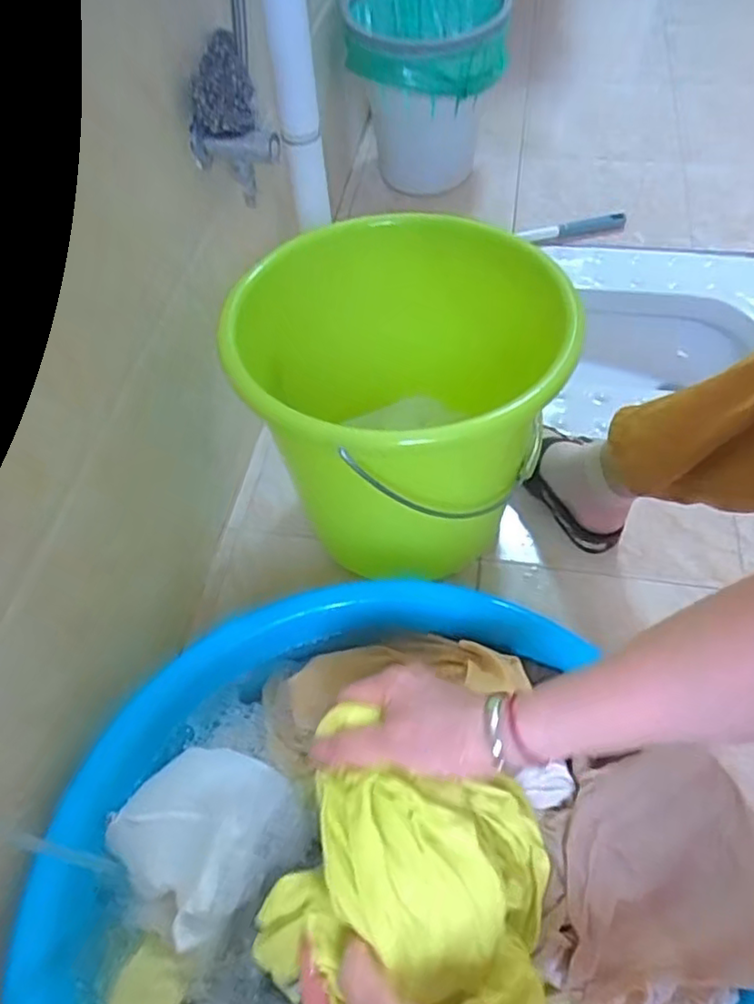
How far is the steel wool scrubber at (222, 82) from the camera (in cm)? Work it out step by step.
Opposite edges: (218, 28), (227, 137)
True size ~ 10.5 cm
Apparent size = sqrt((227 - 218)**2 + (137 - 28)**2) = 109 px
Focal length ~ 650 px
Distance = focal length * true size / apparent size = 650 * 10.5 / 109 = 62.6 cm
